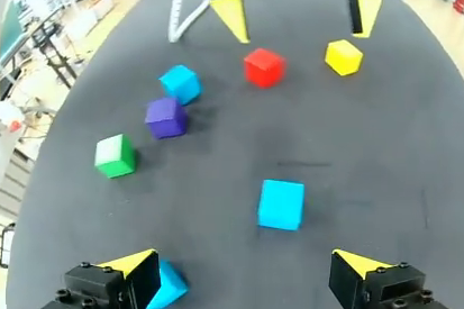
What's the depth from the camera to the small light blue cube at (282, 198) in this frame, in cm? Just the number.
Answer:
17.1
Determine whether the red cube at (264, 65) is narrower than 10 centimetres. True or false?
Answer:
True
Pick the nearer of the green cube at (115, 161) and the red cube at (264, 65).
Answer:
green cube
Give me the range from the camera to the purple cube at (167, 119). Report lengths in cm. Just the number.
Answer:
21.2
